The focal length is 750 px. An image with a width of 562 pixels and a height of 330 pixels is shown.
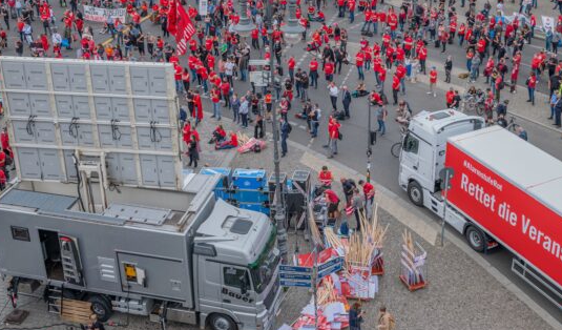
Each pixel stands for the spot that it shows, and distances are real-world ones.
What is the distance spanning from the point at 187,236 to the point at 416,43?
2184cm

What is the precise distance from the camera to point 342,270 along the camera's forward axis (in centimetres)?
1966

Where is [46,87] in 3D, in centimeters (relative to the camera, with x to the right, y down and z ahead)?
(-555, -185, 1818)

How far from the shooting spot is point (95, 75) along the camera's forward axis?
17.8 metres

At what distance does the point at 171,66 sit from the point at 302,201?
7.17 m

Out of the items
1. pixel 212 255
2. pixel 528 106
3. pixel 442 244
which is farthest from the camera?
pixel 528 106

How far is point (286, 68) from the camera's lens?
35.2 meters

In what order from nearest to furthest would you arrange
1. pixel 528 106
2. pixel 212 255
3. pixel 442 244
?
pixel 212 255 → pixel 442 244 → pixel 528 106

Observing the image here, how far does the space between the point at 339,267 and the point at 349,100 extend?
12.8 m

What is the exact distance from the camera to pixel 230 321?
18.4 m

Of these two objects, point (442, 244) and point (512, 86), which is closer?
point (442, 244)

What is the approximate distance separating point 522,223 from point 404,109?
1114 centimetres

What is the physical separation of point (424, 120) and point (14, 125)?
38.0 feet

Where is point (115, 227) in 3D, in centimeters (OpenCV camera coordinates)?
(-381, 142, 1781)

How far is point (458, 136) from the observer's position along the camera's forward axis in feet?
69.6

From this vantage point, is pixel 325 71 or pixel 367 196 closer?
pixel 367 196

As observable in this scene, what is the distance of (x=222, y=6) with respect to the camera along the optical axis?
39753 mm

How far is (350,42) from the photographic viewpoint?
127 feet

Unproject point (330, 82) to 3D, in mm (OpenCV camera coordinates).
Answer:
(2108, -3515, 31845)

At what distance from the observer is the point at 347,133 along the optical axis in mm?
28962

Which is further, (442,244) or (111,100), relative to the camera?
(442,244)

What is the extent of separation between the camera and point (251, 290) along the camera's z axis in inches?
698

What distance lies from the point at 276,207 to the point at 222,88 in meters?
13.9
